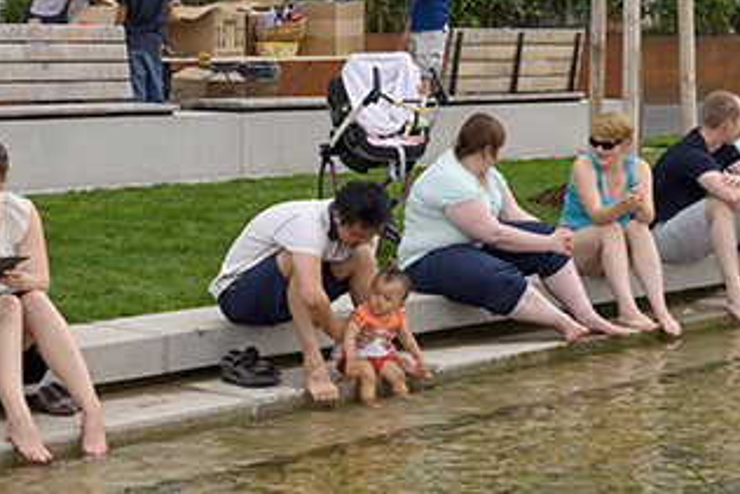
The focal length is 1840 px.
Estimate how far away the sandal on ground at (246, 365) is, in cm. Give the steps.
Edge pixels: (218, 373), (282, 373)
True size ≈ 26.3 cm
Size in the image = 282 - 218 = 64 px
Depth = focal length × true size / size in the image = 1840 × 26.3 / 64 = 756.1 cm
